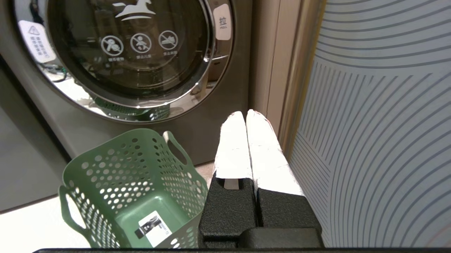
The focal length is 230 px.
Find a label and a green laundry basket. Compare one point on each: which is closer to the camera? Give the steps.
Label: pixel (33, 34), depth ≈ 52.9 cm
Green laundry basket: pixel (132, 187), depth ≈ 80.3 cm
Depths: 52.9 < 80.3
Closer: label
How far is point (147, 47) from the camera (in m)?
0.628
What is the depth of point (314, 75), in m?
0.403
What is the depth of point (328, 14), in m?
0.343
